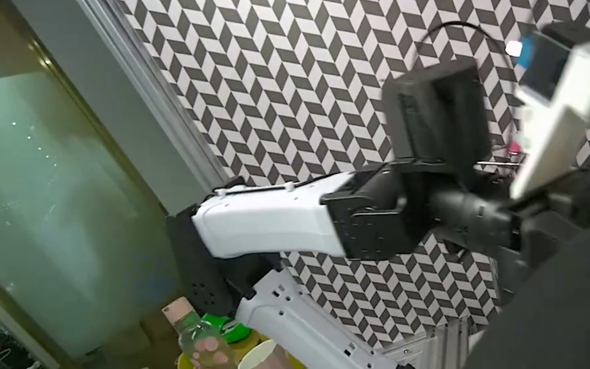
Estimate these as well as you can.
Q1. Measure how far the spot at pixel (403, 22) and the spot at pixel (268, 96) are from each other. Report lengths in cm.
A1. 23.5

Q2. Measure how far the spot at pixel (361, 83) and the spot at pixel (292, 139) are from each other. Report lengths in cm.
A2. 14.6

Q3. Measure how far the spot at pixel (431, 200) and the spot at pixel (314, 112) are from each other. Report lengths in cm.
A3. 42.7

